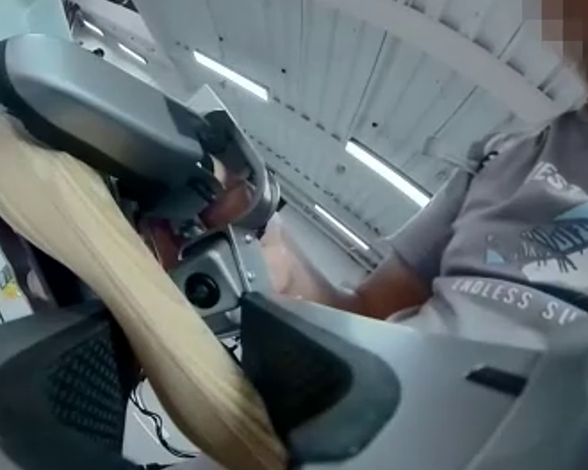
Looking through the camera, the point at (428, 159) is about 106.9 in away.
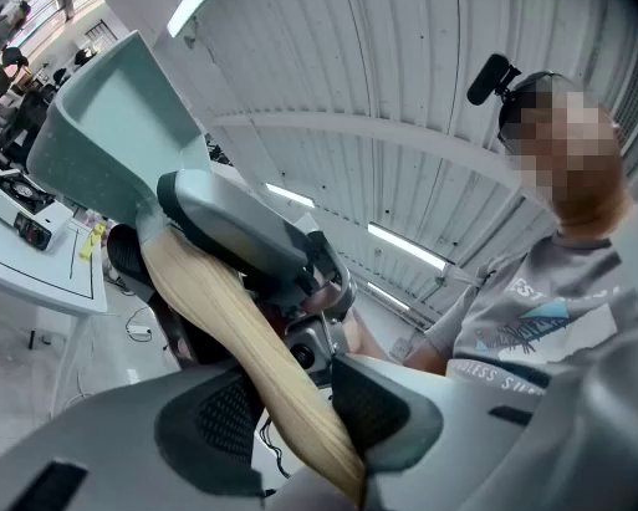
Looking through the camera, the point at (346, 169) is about 99.9 in away.
